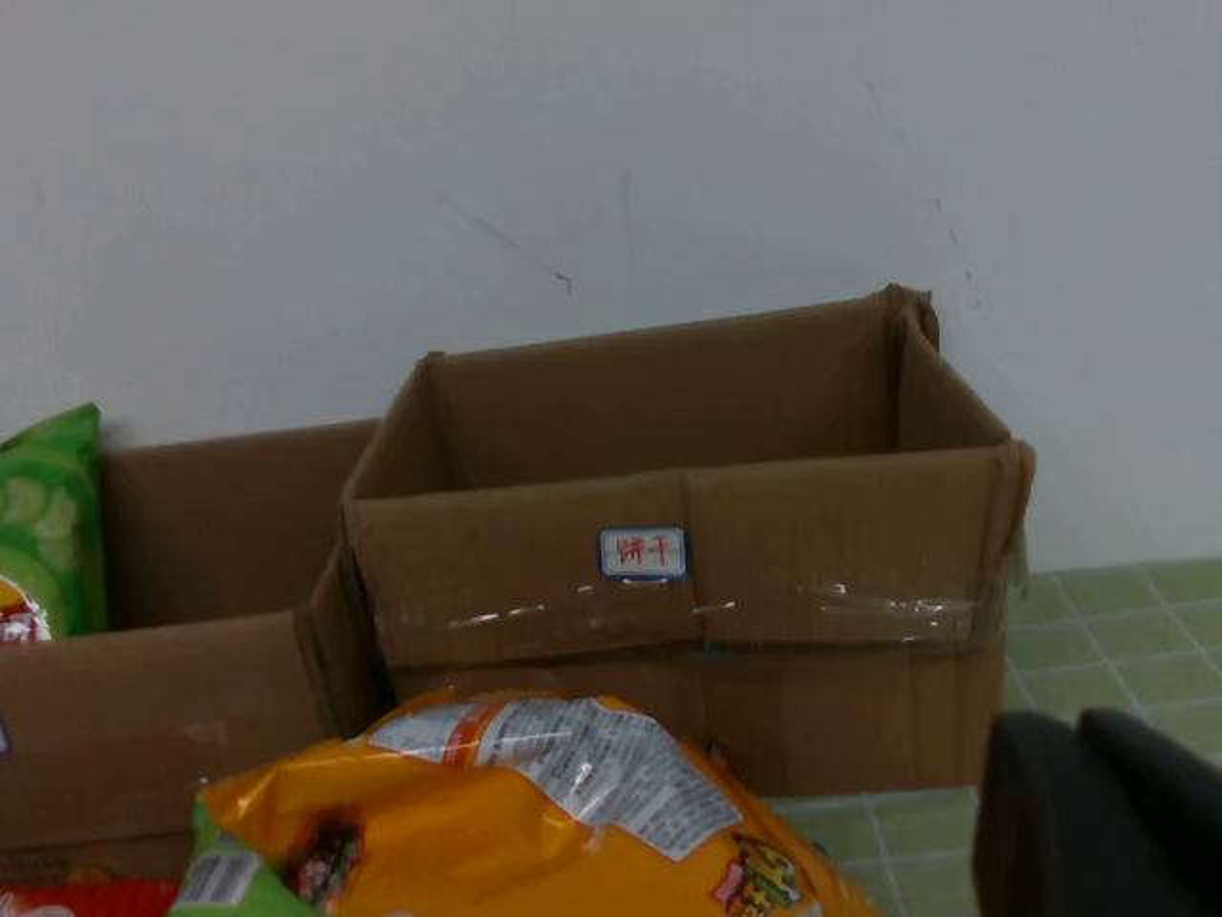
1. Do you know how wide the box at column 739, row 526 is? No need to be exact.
29 centimetres
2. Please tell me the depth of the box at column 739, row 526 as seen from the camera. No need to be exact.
48 centimetres
